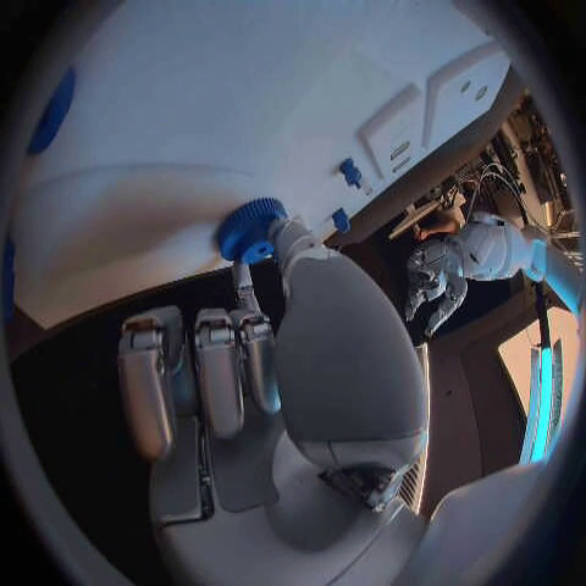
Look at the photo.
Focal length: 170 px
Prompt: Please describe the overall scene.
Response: A grey robotic hand in the foreground holds a blue toothed part between its thumb and a finger, next to a large white surface with other blue parts on or near it. A second robotic hand and a pale arm appear on the right, near a glowing cyan strip and a cluttered area with cables. The view is circular with dark corners, as through a wide-angle lens.

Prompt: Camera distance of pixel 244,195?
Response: approx. 9.8 cm

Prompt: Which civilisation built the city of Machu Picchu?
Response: Machu Picchu was built by the Inca civilisation.

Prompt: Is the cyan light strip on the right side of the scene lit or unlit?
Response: The cyan light strip is lit.

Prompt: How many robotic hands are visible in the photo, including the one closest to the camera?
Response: Two robotic hands are visible.

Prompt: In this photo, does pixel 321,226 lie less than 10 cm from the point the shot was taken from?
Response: no

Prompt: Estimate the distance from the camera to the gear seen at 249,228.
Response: approx. 11.8 cm

